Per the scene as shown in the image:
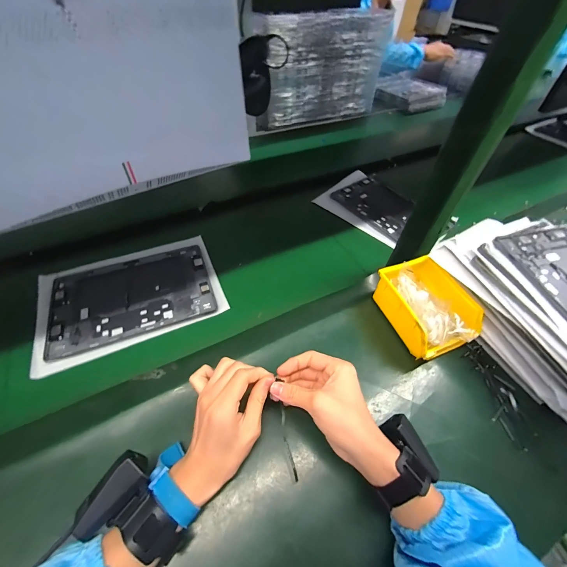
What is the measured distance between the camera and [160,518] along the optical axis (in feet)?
0.851

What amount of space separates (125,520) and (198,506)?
66 mm

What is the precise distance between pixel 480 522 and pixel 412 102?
1240mm

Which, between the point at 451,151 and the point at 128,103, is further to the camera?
the point at 128,103

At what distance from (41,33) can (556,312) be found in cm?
71.5

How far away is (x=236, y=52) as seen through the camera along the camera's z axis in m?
0.478

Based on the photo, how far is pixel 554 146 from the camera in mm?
948

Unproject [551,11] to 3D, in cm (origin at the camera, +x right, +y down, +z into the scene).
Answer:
(22.3, -22.7, 22.9)

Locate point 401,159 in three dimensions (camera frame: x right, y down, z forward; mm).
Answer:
(343, -360, 795)

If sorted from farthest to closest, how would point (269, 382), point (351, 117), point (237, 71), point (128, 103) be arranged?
1. point (351, 117)
2. point (237, 71)
3. point (128, 103)
4. point (269, 382)

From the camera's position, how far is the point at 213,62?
47.2cm

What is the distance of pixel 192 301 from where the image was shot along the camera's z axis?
0.473 meters

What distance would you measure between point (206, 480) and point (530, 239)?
1.809 ft

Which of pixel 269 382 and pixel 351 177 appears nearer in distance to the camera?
pixel 269 382

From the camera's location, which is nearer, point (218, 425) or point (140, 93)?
point (218, 425)

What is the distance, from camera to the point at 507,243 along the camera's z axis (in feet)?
1.348

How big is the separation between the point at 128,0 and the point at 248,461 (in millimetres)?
604

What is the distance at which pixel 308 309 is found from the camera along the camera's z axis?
1.532ft

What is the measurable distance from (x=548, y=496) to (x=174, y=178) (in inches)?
29.16

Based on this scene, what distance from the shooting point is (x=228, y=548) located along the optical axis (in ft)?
0.980

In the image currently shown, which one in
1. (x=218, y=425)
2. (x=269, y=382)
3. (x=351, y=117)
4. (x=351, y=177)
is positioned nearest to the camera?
(x=218, y=425)

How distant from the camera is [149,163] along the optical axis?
1.767 feet

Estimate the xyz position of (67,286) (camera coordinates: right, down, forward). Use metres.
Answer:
(-0.382, 0.006, 0.486)
